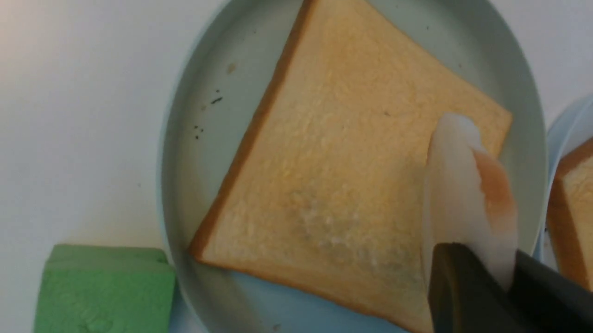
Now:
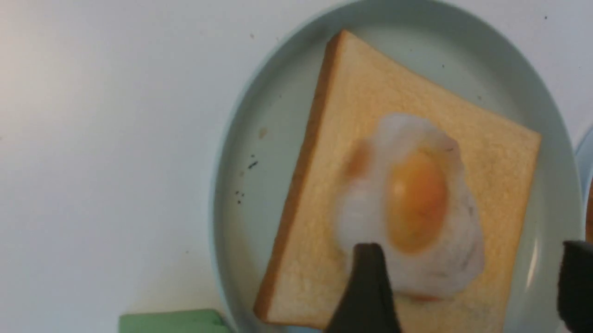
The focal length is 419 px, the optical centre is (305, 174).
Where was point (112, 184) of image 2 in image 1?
[58, 101]
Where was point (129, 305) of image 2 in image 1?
[65, 233]
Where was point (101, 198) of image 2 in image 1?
[44, 114]
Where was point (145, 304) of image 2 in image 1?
[84, 234]
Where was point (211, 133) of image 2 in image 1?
[174, 61]
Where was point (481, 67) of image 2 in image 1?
[466, 35]
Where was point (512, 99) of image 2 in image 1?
[492, 72]
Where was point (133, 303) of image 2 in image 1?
[71, 232]
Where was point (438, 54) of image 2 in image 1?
[425, 14]
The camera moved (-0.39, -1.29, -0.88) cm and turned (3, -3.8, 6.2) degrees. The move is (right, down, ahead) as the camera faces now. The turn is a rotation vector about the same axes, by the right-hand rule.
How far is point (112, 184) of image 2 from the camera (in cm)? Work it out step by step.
Match in image 1: (58, 101)
Lens distortion: small
Without the rotation = (58, 101) rotated by (-3, 3.8, -6.2) degrees = (90, 150)
Parallax in y = 150 − 184 = -34 px
Pixels from centre = 150 − 174 = -24 px
Depth = (focal length × move down − pixels from centre × move ahead) ÷ parallax = (419 × (-1.29) − (-24) × (-0.88)) ÷ (-34) = (-540.51 − 21.12) ÷ (-34) = -561.63 ÷ (-34) = 16.5 cm
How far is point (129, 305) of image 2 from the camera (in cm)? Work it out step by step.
Match in image 1: (65, 233)
Lens distortion: small
Without the rotation = (65, 233) rotated by (-3, 3.8, -6.2) degrees = (107, 277)
Parallax in y = 277 − 305 = -28 px
Pixels from centre = 277 − 174 = 103 px
Depth = (focal length × move down − pixels from centre × move ahead) ÷ parallax = (419 × (-1.29) − 103 × (-0.88)) ÷ (-28) = (-540.51 − (-90.64)) ÷ (-28) = -449.87 ÷ (-28) = 16.1 cm
